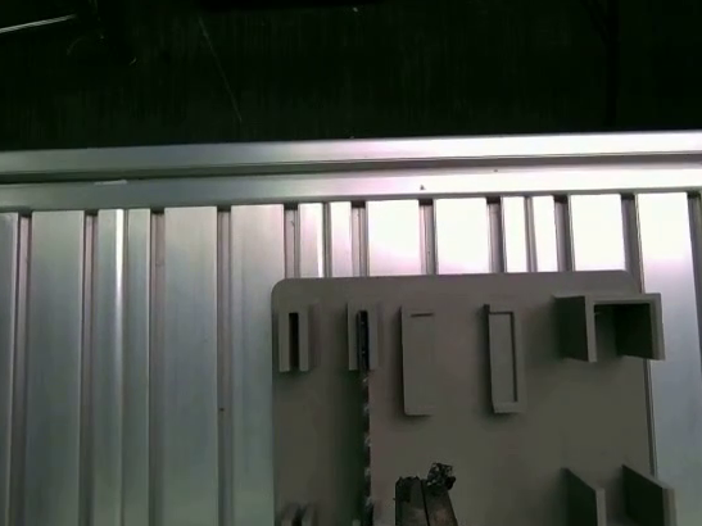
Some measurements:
Q1. Compared with the spot at (676,50), is the light grey moulded tray near (529,448) farther from the camera? Write 1 for yes and 0 for no.
A1. 0

Q2. Find the depth of the spot at (348,80). Give it in millimeters.
A2. about 1083 mm

Q3. What's the depth to the spot at (561,341), in millimeters?
A3. about 276 mm

Q4. Is the spot at (580,40) or is the spot at (410,325) the farther one from the camera?
A4. the spot at (580,40)

